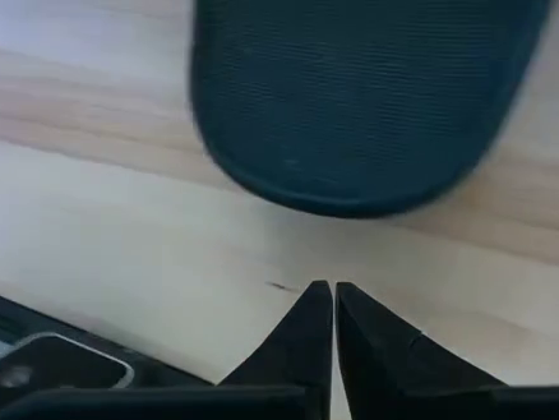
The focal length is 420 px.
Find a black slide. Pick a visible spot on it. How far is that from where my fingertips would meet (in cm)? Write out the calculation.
Where the fingertips would meet: at (343, 300), depth ~ 10.9 cm
Black slide: at (354, 91), depth ~ 10.8 cm
Forward = object depth - fingertip depth = 10.8 - 10.9 = -0.1 cm
Right of the fingertips ~ 0.3 cm
Down from the fingertips ~ -5.5 cm
Total distance = sqrt(forward**2 + right**2 + down**2) = sqrt((-0.1)**2 + 0.3**2 + (-5.5)**2) = 5.5 cm
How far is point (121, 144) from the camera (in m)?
0.142
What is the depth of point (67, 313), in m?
0.164
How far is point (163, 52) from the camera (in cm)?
13.1
